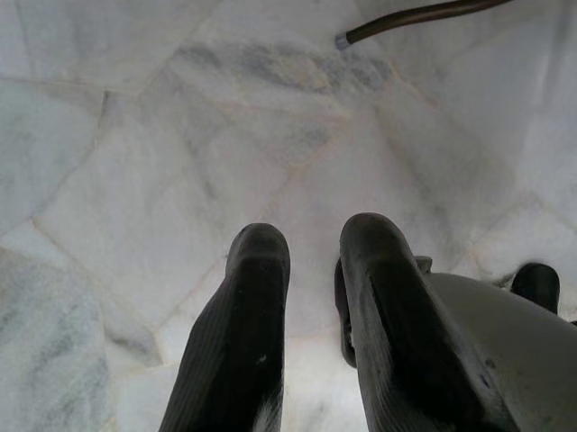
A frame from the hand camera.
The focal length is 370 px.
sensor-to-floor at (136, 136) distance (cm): 69.0
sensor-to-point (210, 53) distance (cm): 67.5
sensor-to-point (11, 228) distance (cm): 70.6
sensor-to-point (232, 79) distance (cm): 67.6
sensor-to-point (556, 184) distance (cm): 63.0
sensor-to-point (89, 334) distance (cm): 68.0
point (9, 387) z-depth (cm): 69.6
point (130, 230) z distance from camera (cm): 68.3
